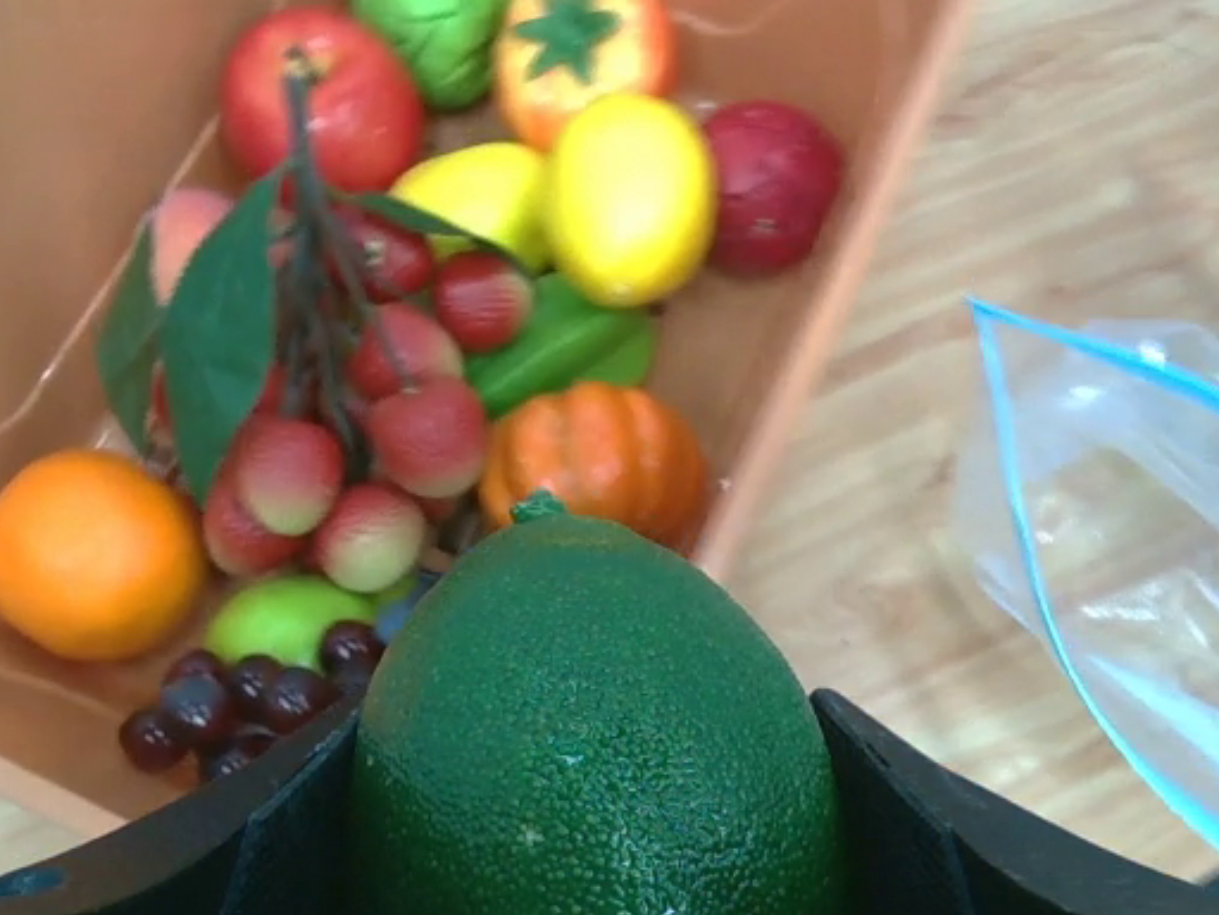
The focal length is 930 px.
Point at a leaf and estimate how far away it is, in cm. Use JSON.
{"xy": [222, 327], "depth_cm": 25.8}
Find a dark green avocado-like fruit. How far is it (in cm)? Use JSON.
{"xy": [594, 835], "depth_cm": 9.4}
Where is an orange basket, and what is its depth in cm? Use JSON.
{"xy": [832, 310], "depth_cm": 25.2}
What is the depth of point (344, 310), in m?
0.311
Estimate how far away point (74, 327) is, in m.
0.357
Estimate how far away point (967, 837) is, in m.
0.085
